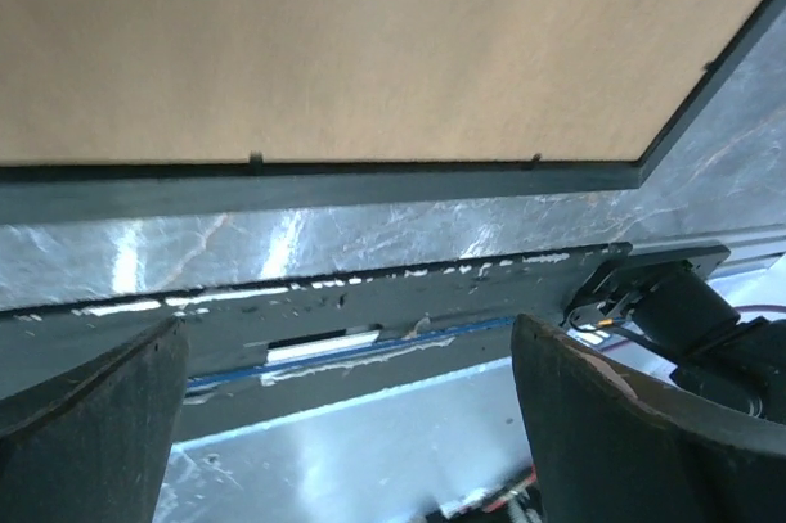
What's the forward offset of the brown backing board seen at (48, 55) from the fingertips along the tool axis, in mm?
Estimated 40 millimeters.
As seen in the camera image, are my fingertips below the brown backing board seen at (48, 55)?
Yes.
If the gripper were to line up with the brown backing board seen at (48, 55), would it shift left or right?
Left, I think.
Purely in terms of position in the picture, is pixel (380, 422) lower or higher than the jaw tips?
Pixel (380, 422) is lower in the picture.
